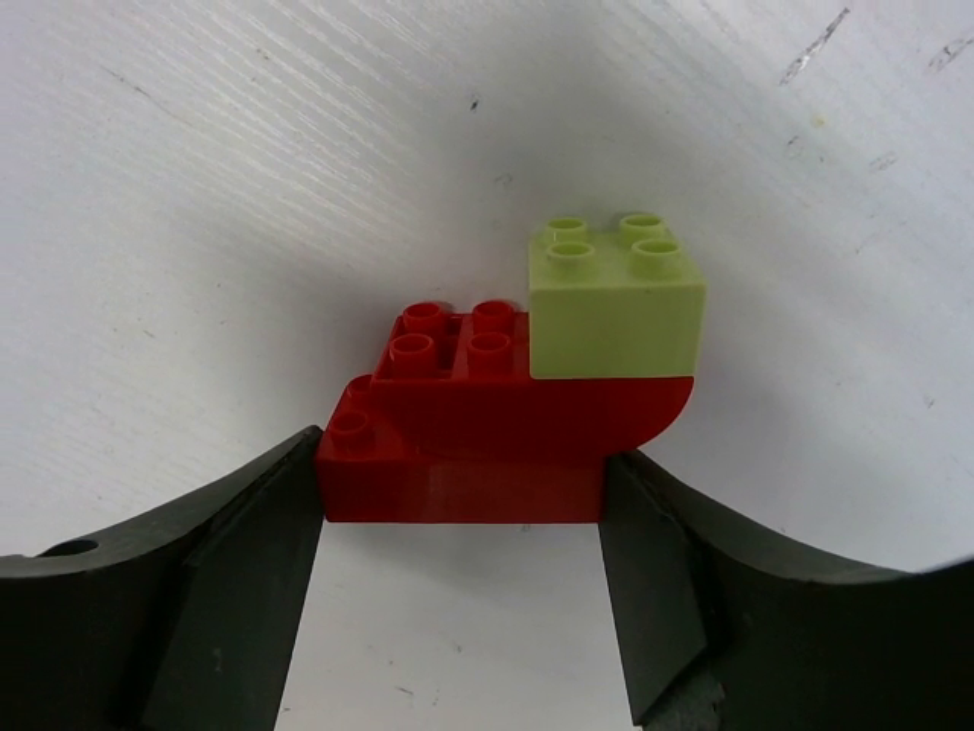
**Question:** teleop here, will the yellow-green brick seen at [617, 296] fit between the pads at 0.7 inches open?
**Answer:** Nope.

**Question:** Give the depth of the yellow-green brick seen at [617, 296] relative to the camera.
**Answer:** About 0.107 metres from the camera.

